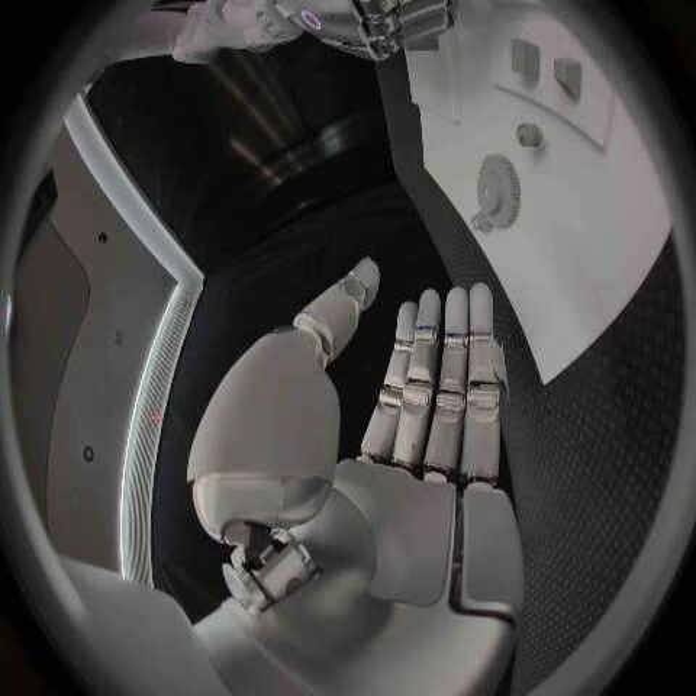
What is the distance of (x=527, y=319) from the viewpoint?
126 millimetres

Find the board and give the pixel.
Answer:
[579, 247]
